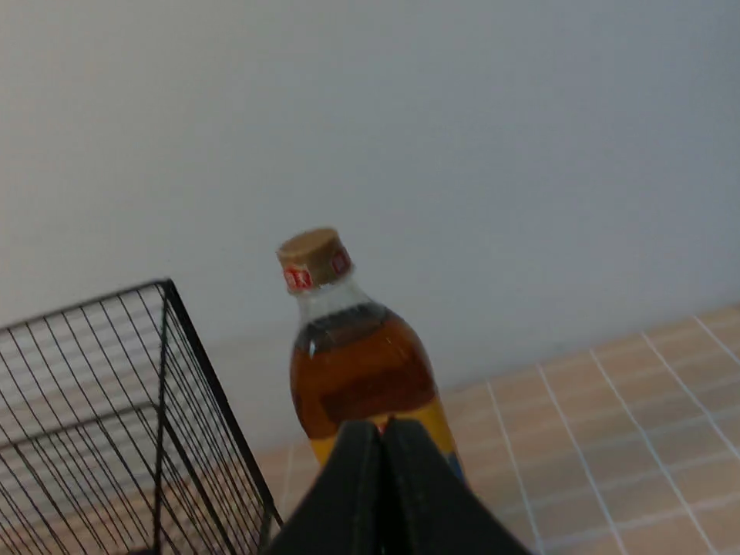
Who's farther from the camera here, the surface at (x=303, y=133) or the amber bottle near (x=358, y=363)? My answer is the surface at (x=303, y=133).
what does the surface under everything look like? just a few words tan tiles with pale lines
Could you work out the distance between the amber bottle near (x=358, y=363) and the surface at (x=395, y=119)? The distance is about 26.1 cm.
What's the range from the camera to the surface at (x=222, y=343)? 62.8 cm, roughly.
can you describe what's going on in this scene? a bottle of dark amber liquid with a tan and red cap and a yellow label stands near a plain pale wall. to its left is a black wire basket or rack, and the dark gripper pokes in from the bottom. the lighting is pretty dim.
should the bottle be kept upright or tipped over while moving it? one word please upright
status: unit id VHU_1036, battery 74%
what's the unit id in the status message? it's VHU_1036
